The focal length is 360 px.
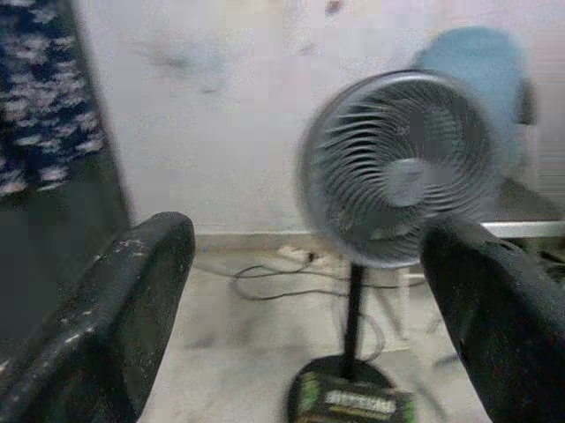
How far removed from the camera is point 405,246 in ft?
1.57

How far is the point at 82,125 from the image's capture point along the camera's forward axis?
34.25 inches

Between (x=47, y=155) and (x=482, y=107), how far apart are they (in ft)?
2.42

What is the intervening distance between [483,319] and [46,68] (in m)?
0.95

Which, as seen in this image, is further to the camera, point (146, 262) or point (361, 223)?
point (361, 223)

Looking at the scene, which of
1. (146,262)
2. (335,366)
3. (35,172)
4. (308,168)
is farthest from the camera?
(335,366)

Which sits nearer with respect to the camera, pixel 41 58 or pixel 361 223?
pixel 361 223

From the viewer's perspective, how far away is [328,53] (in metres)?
1.05

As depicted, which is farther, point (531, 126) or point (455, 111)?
point (531, 126)

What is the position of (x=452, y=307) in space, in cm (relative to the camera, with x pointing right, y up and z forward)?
(4.0, -2.2, 8.5)

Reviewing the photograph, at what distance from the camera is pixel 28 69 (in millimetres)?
720

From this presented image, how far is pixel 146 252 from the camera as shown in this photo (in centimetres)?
7.0

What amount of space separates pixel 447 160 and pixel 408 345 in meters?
0.71

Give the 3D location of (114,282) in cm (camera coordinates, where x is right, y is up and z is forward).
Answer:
(-2.9, -1.2, 6.2)

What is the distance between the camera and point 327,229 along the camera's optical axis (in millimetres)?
464

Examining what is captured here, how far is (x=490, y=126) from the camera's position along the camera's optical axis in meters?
0.44

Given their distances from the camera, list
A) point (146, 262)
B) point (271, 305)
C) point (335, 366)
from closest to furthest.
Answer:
point (146, 262), point (335, 366), point (271, 305)

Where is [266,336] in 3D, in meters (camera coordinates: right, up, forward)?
(-0.050, -0.352, 1.020)

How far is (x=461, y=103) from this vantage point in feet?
1.40

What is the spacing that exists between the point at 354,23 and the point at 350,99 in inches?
28.95

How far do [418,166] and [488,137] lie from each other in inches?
3.85

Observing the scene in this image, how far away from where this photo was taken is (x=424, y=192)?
454 millimetres

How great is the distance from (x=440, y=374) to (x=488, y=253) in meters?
1.01
